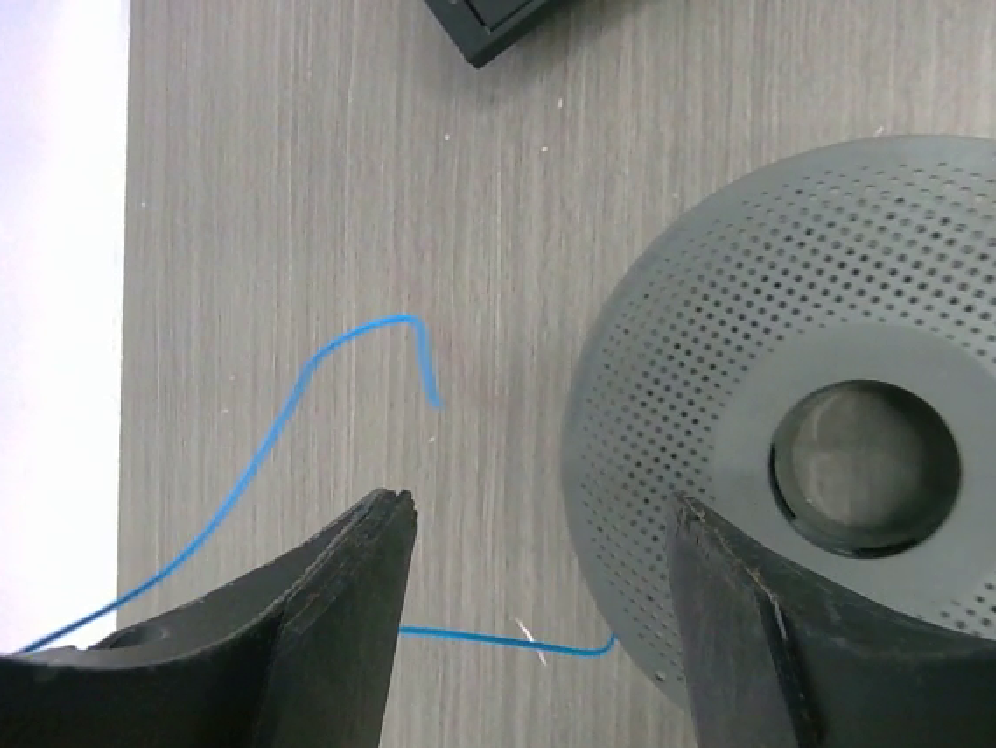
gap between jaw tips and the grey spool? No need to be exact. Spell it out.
Fourteen centimetres.
